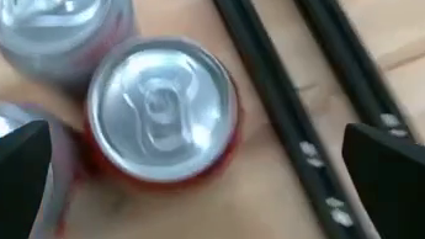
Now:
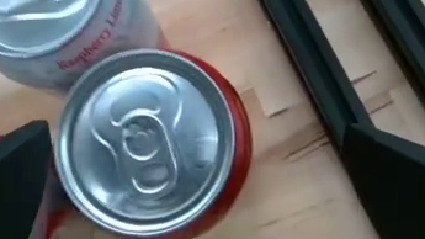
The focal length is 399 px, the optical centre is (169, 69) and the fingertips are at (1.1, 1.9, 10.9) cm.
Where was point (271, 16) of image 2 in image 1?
[232, 33]
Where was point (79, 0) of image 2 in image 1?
[89, 10]
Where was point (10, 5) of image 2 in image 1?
[29, 12]
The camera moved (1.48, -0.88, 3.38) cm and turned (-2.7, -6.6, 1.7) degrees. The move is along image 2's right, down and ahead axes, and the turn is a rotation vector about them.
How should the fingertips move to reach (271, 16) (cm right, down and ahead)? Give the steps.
Same point in image 1: (232, 33)
Lens distortion: small
Corrected for the turn = (232, 33) rotated by (2.7, 6.6, -1.7) degrees = (279, 10)
Disparity in x = 279 − 271 = 8 px, too small to triangulate
Estimated depth ≈ 23.3 cm
Right of the camera = (x − centre x) × depth / focal length = (271 − 169) × 23.3 / 399 = 6.0 cm
Down from the camera = (y − centre y) × depth / focal length = (16 − 69) × 23.3 / 399 = -3.1 cm
Offset = (right, down, depth) − fingertips = (6.0, -3.1, 23.3) − (1.1, 1.9, 10.9) = (4.9, -5.0, 12.4) cm
Would the fingertips close on that exact spot? no
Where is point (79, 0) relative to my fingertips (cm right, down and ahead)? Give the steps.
Same point in image 1: (89, 10)
Lens distortion: small
Corrected for the turn = (89, 10) rotated by (2.7, 6.6, -1.7) degrees = (134, -7)
Disparity in x = 134 − 79 = 55 px
Pixels from centre = 134 − 169 = -35 px
Depth = (focal length × move right − pixels from centre × move ahead) / disparity = (399 × 1.48 − (-35) × 3.38) / 55 = (590.52 − (-118.3)) / 55 = 708.82 / 55 = 12.9 cm
Right of the camera = (x − centre x) × depth / focal length = (79 − 169) × 12.9 / 399 = -2.9 cm
Down from the camera = (y − centre y) × depth / focal length = (0 − 69) × 12.9 / 399 = -2.2 cm
Offset = (right, down, depth) − fingertips = (-2.9, -2.2, 12.9) − (1.1, 1.9, 10.9) = (-4.0, -4.1, 2.0) cm
Would the fingertips close on that exact spot? no
